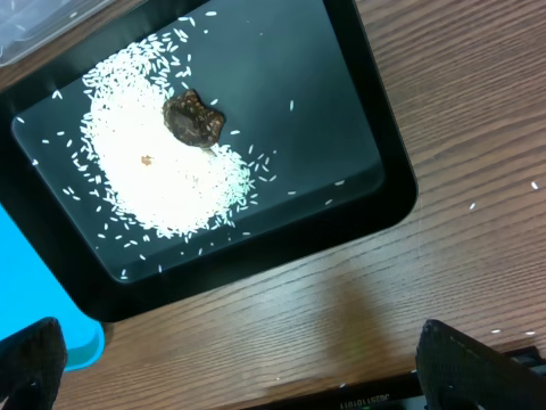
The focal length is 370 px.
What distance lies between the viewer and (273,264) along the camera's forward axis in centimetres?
27.0

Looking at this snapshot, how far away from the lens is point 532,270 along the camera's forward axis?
306 mm

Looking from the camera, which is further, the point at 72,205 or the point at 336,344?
the point at 336,344

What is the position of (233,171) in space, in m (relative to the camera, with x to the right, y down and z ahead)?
(-0.030, -0.025, 0.277)

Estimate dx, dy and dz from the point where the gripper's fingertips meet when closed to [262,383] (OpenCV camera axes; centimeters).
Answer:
(-0.2, 14.2, 27.0)

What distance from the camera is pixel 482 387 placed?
0.075 metres

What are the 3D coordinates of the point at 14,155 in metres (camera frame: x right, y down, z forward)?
(-0.202, -0.039, 0.268)

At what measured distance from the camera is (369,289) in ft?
1.042

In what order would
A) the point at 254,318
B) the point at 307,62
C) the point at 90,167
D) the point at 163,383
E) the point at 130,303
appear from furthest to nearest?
the point at 163,383 > the point at 254,318 > the point at 130,303 > the point at 90,167 > the point at 307,62

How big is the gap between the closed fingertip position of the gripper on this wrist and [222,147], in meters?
0.193

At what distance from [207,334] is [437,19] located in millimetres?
307

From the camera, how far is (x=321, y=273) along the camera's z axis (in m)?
0.313

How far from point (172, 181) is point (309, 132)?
0.362 feet

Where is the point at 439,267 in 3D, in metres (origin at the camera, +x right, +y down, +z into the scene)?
(0.132, 0.049, 0.307)

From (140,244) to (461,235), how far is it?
25.6 cm

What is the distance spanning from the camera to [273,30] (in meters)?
0.239

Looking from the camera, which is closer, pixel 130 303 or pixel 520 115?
pixel 520 115

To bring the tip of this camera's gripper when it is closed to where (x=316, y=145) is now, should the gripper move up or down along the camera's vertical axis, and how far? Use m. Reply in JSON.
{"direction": "up", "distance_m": 0.077}

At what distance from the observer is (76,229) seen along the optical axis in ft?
0.987

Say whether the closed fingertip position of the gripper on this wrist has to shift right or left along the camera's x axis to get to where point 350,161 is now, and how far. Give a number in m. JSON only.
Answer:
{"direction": "right", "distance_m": 0.065}

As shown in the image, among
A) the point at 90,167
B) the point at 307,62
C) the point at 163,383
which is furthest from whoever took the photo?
the point at 163,383

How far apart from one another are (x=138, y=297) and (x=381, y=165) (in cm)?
22.4

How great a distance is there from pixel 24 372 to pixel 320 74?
231 millimetres

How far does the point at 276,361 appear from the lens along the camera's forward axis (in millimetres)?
353

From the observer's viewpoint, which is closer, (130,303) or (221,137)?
(221,137)

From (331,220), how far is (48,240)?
22.2cm

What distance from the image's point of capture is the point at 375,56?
0.807ft
